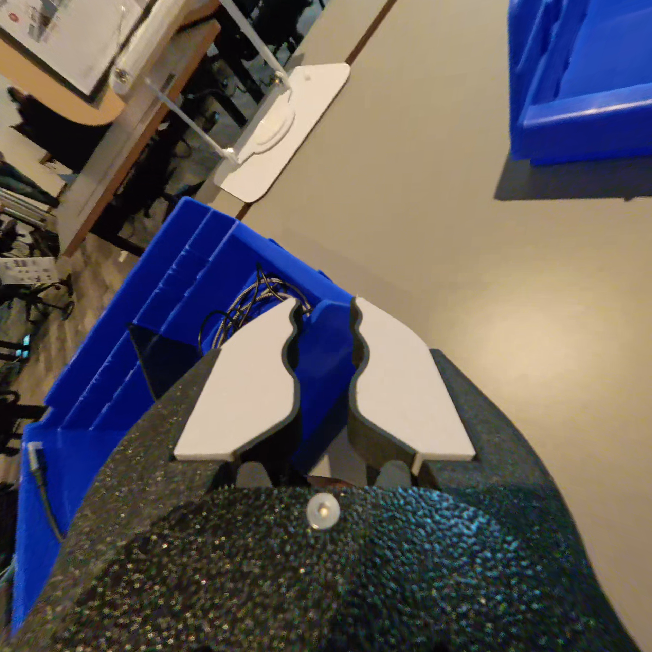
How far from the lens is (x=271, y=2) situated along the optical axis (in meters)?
1.526

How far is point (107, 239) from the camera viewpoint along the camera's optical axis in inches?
60.09

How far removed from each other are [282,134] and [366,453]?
442mm

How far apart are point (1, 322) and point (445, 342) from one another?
6294 mm

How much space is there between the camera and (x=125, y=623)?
0.125 ft

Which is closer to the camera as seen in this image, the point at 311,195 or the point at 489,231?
the point at 489,231

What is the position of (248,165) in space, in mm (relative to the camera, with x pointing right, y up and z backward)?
(-118, 245, -416)

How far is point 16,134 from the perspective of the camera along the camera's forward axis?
4.656 meters

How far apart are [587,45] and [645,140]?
13.1cm

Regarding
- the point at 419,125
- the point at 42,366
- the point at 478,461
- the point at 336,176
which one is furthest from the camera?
the point at 42,366

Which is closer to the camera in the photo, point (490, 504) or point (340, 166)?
point (490, 504)

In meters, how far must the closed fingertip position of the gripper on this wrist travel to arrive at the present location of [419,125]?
0.243

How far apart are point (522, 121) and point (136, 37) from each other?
0.406m

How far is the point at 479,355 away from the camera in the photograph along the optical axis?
0.179 meters

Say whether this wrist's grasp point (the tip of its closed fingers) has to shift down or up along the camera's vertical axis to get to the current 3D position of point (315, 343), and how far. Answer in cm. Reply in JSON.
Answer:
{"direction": "down", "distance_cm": 1.9}

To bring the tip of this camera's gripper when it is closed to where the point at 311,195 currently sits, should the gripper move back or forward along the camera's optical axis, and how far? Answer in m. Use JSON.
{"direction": "forward", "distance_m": 0.177}

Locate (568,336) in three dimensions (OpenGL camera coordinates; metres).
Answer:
(0.140, -0.006, -0.158)

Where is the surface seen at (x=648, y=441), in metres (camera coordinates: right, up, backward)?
(0.153, -0.055, -0.130)

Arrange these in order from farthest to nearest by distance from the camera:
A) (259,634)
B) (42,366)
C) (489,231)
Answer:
(42,366) > (489,231) > (259,634)

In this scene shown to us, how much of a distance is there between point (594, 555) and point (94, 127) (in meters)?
3.393

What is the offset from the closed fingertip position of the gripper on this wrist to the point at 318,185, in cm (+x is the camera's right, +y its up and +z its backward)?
(-0.9, 15.4, -17.7)

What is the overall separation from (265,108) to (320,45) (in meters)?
0.124

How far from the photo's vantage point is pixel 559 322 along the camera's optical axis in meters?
0.162

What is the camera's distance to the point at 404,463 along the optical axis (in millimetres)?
63

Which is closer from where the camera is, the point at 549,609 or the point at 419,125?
the point at 549,609

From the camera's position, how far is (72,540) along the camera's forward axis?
0.049m

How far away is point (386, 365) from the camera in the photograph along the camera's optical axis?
0.089 meters
